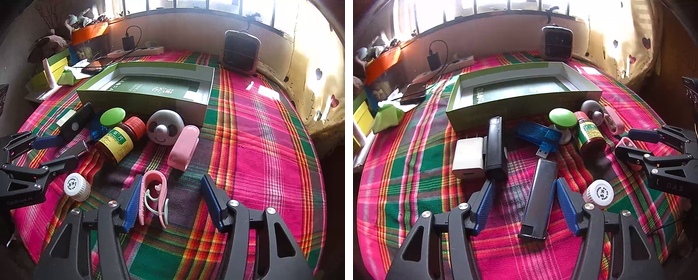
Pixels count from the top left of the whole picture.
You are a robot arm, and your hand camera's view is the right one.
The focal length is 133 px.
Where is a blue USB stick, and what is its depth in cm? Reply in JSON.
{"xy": [538, 134], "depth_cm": 14.8}
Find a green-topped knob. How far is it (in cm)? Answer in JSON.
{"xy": [563, 118], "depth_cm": 14.2}
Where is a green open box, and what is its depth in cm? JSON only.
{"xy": [525, 107], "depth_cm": 17.3}
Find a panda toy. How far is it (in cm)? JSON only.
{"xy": [592, 112], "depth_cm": 16.6}
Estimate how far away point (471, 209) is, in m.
0.073
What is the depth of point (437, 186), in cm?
12.0
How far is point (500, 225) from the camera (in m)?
0.100
